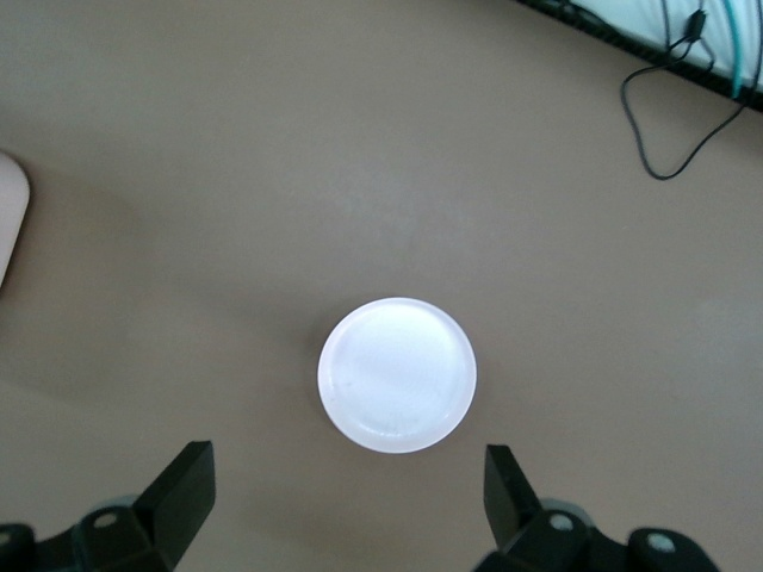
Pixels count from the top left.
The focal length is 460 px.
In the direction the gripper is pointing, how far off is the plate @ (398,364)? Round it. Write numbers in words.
thirty-eight centimetres
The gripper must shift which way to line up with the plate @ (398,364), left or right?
right
